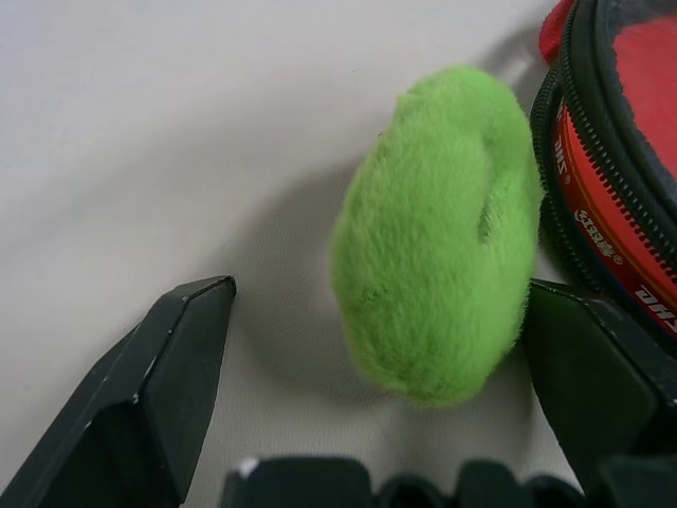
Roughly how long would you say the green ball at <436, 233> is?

0.066m

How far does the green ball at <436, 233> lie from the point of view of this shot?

0.067m

